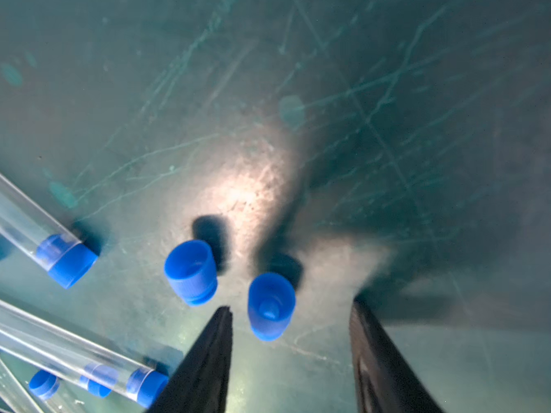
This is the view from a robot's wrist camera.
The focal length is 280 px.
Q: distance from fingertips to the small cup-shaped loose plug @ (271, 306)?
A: Distance is 0.5 in.
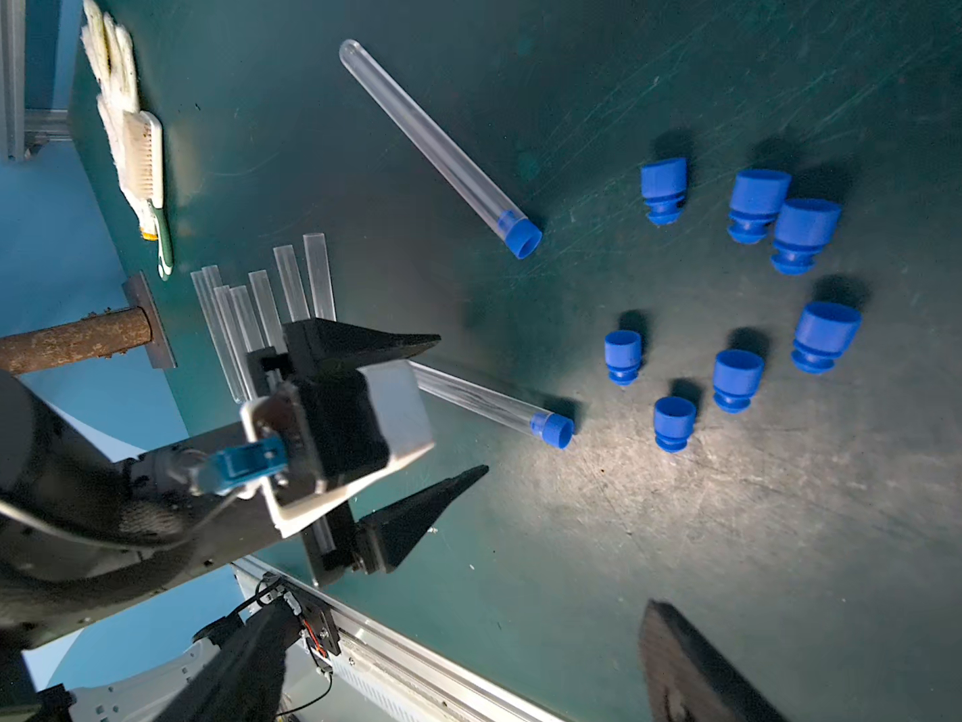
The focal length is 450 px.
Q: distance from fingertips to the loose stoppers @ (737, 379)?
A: Distance is 5.4 in.
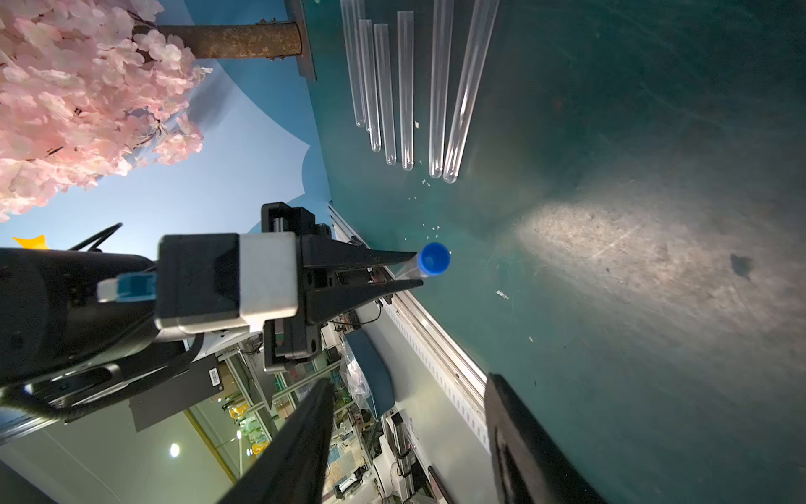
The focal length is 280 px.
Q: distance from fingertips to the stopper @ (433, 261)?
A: Distance is 3.7 in.
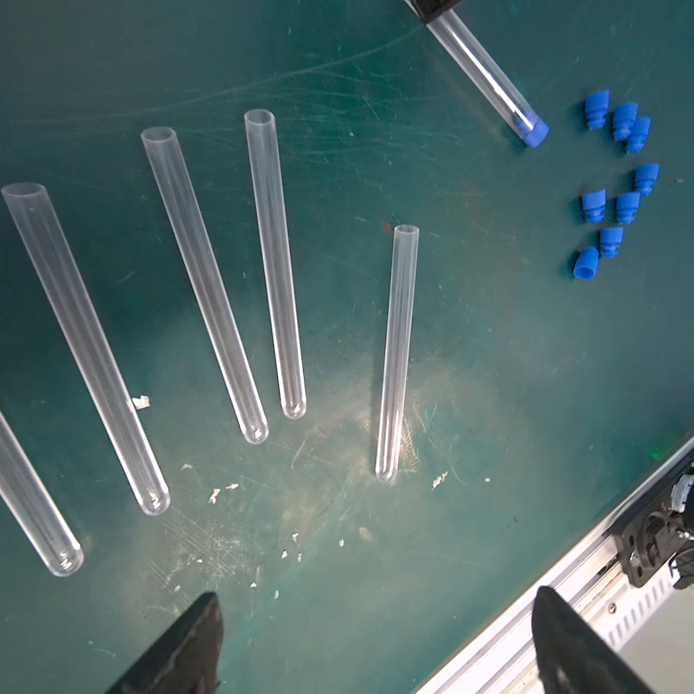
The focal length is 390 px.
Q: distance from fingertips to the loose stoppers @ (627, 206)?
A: Distance is 13.5 in.
